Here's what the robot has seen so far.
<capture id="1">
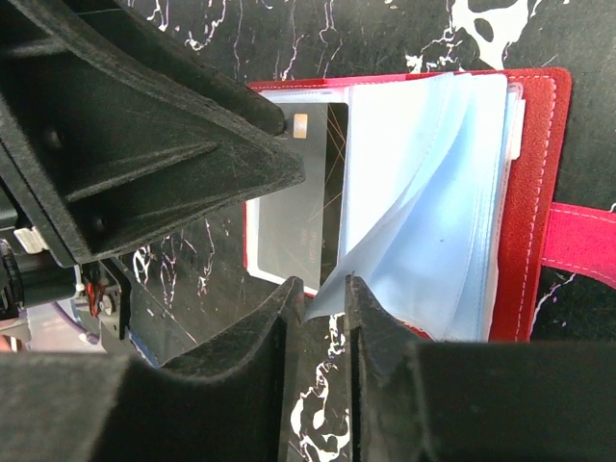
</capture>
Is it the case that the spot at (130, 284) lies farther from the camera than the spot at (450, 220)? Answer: yes
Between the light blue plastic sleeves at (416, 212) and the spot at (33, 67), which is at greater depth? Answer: the light blue plastic sleeves at (416, 212)
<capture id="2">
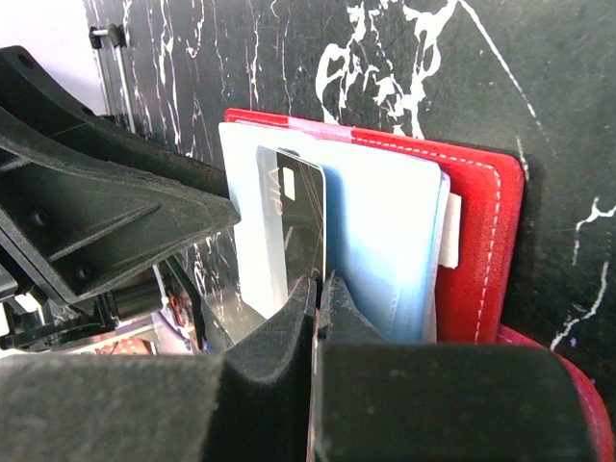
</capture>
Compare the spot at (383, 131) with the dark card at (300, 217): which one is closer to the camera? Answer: the spot at (383, 131)
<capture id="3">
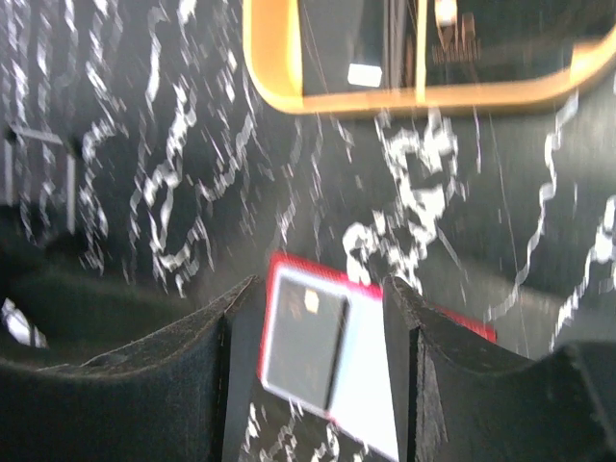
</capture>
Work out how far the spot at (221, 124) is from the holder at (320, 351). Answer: 0.184 meters
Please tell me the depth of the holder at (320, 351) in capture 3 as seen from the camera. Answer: 0.278 meters
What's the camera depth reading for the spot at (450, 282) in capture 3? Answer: 0.232 meters
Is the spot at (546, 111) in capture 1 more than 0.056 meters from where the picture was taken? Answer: yes
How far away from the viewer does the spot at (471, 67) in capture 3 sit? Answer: 0.203 meters
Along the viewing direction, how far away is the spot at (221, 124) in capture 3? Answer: 0.325 meters
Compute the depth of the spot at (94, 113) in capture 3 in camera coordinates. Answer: 0.428 meters
